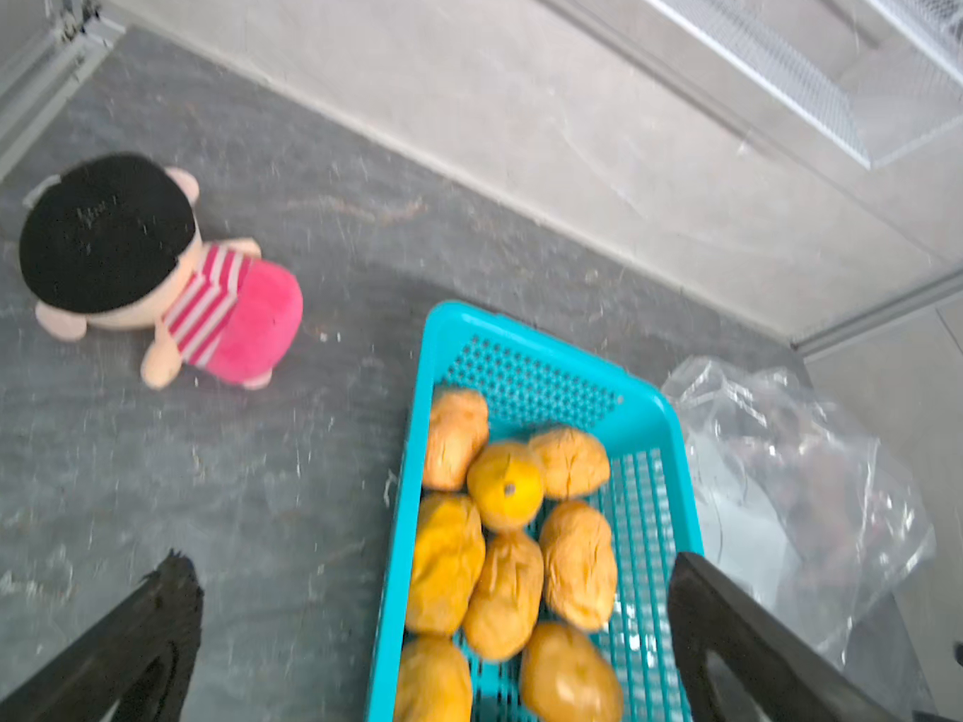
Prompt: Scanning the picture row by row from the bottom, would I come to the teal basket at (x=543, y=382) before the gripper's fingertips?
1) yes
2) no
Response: 2

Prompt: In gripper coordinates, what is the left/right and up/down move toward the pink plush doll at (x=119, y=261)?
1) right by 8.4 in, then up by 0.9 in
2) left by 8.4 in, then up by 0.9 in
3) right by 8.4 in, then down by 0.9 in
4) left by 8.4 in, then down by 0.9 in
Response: 4

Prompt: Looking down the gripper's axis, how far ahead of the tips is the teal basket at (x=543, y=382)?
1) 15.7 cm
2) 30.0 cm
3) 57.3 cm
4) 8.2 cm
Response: 2

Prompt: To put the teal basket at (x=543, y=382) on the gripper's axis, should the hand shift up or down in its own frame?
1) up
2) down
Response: 2

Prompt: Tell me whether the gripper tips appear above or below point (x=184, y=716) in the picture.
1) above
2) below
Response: 1

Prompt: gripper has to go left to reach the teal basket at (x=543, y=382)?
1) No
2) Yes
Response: 1

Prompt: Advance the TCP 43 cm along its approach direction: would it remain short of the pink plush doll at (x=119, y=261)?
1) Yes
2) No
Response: 2

